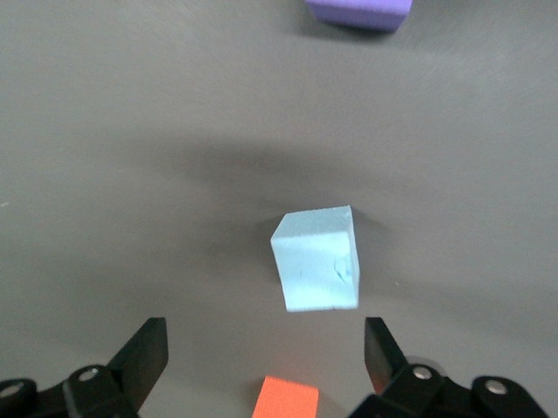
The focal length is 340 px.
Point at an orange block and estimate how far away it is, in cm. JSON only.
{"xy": [283, 398], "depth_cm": 34.0}
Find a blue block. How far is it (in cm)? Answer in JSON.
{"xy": [312, 241], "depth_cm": 20.5}
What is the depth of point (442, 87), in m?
0.240
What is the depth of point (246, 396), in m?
0.376
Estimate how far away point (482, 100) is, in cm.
23.7
